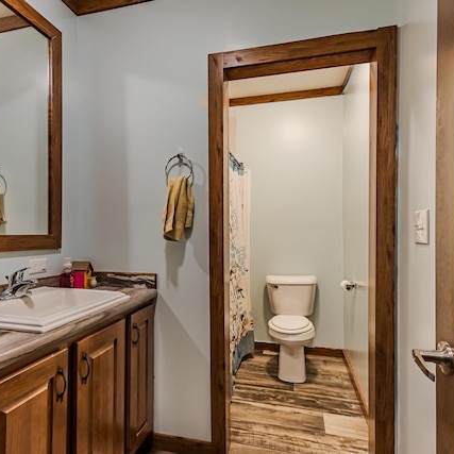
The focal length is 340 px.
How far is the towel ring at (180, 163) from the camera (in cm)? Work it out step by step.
Endpoints: (170, 157), (193, 183)
Real size ≈ 18.9 cm
Apparent size = √((193 − 170)² + (183 − 157)²) = 35 px
Distance = focal length × real size / apparent size = 340 × 18.9 / 35 = 183.6 cm
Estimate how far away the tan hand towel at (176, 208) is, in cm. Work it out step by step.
Endpoints: (183, 175), (176, 241)
Real size ≈ 34.4 cm
Apparent size = √((183 − 176)² + (241 − 175)²) = 66 px
Distance = focal length × real size / apparent size = 340 × 34.4 / 66 = 177.2 cm
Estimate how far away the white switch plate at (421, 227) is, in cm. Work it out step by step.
Endpoints: (421, 209), (421, 244)
Real size ≈ 12.7 cm
Apparent size = 244 − 209 = 35 px
Distance = focal length × real size / apparent size = 340 × 12.7 / 35 = 123.4 cm
